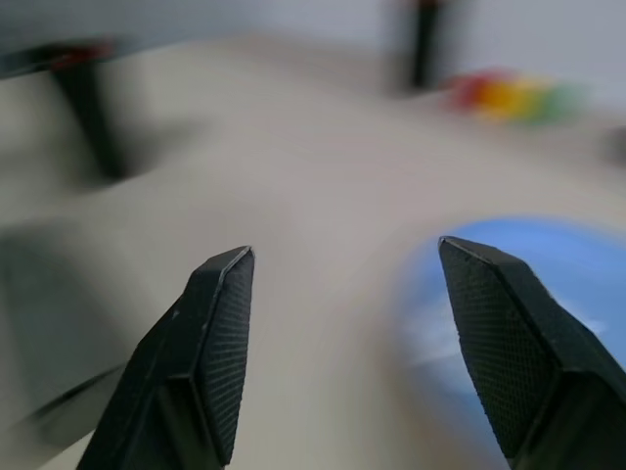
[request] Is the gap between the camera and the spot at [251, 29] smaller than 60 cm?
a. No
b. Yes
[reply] a
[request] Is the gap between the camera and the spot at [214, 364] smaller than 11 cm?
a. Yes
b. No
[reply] a
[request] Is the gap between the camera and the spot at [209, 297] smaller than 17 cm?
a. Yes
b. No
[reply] a
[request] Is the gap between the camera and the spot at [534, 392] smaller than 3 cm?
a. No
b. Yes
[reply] a
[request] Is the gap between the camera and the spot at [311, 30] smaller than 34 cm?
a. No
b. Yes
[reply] a
